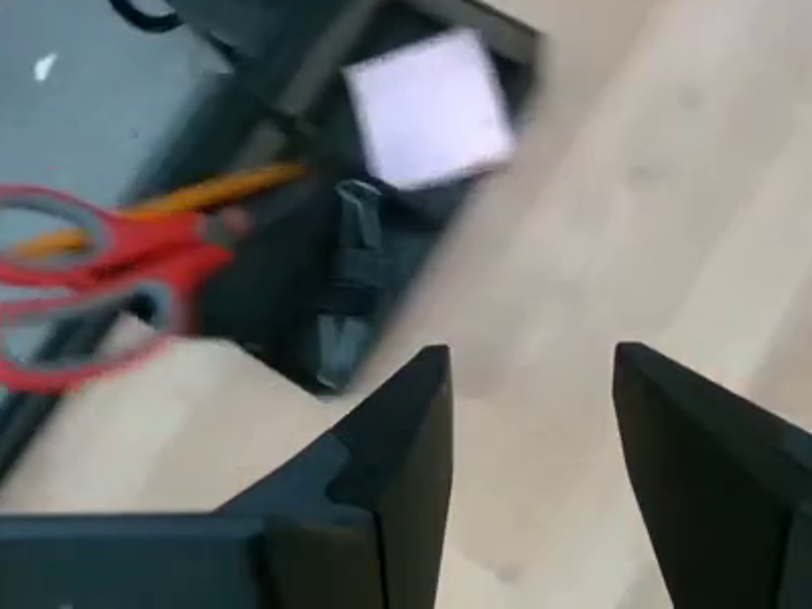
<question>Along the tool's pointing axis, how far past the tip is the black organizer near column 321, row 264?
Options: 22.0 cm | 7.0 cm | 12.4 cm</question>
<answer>22.0 cm</answer>
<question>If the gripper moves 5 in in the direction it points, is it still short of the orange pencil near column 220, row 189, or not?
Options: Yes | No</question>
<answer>Yes</answer>
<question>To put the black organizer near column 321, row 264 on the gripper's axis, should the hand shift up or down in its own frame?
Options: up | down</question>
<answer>down</answer>
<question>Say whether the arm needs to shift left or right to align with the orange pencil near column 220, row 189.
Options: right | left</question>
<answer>left</answer>
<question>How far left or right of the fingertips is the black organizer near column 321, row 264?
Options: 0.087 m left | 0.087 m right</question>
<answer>0.087 m left</answer>
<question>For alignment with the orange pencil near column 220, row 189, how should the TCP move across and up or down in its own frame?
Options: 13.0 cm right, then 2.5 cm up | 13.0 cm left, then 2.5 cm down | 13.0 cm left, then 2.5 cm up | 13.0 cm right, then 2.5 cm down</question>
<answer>13.0 cm left, then 2.5 cm down</answer>
